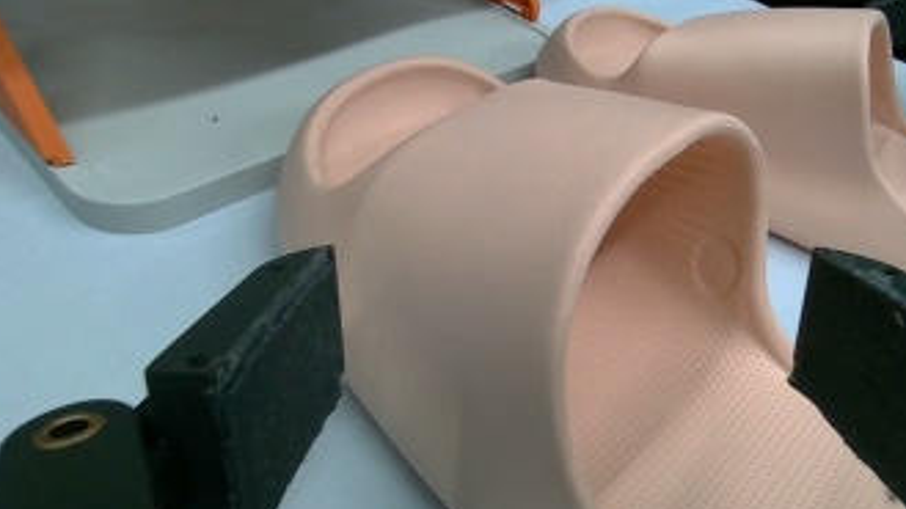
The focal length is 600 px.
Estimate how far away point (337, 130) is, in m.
0.184
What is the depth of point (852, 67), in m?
0.210
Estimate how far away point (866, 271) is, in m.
0.086
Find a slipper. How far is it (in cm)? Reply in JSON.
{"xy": [535, 210], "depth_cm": 11.7}
